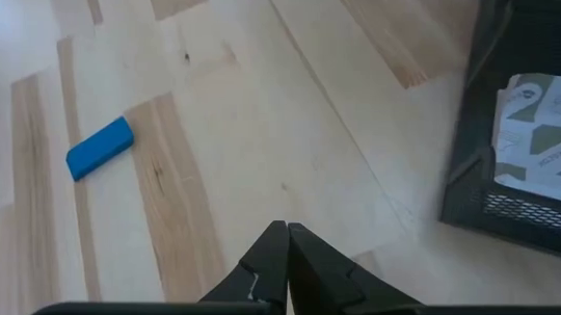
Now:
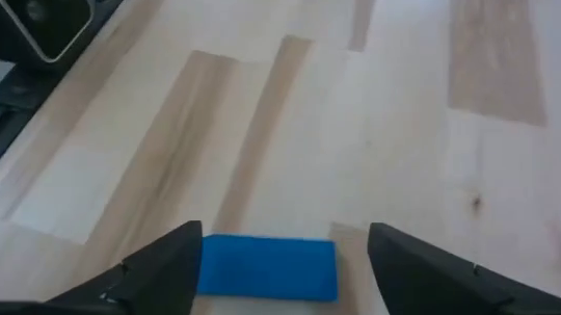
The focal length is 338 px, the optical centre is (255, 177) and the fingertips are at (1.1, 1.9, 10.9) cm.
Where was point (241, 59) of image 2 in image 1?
[40, 69]
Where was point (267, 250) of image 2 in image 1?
[95, 138]
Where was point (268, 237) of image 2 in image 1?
[93, 133]
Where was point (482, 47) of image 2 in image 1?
out of view
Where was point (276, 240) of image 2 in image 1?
[97, 132]
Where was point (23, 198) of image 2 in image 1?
out of view
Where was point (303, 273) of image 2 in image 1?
[116, 138]
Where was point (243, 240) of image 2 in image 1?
[84, 142]
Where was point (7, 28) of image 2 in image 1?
out of view
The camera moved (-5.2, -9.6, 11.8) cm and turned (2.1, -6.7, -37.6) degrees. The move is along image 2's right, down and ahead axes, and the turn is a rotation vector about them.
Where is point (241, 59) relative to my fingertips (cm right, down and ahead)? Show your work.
Same point in image 1: (40, 69)
Lens distortion: too large to triangulate
Depth by eye ≈ 17.5 cm
Right of the camera = (x - centre x) * depth / focal length = (241 - 255) * 17.5 / 338 = -0.7 cm
Down from the camera = (y - centre y) * depth / focal length = (59 - 177) * 17.5 / 338 = -6.1 cm
From the fingertips = (right, down, depth) - fingertips = (-0.7, -6.1, 17.5) - (1.1, 1.9, 10.9) = (-1.8, -8.0, 6.6) cm
Between the fingers? no
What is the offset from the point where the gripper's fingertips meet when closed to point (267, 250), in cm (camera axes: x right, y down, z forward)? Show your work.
Same point in image 1: (95, 138)
Lens distortion: small
Without the rotation = (95, 138) rotated by (-2.1, 6.7, 37.6) degrees = (189, 78)
Disparity in y = 78 - 250 = -172 px
Pixels from centre = 78 - 177 = -99 px
Depth = (focal length * move down - pixels from centre * move ahead) / disparity = (338 * (-9.6) - (-99) * 11.8) / (-172) = (-3244.8 - (-1168.2)) / (-172) = -2076.6 / (-172) = 12.1 cm
Right of the camera = (x - centre x) * depth / focal length = (267 - 255) * 12.1 / 338 = 0.4 cm
Down from the camera = (y - centre y) * depth / focal length = (250 - 177) * 12.1 / 338 = 2.6 cm
From the fingertips = (right, down, depth) - fingertips = (0.4, 2.6, 12.1) - (1.1, 1.9, 10.9) = (-0.7, 0.7, 1.2) cm
Between the fingers? maybe
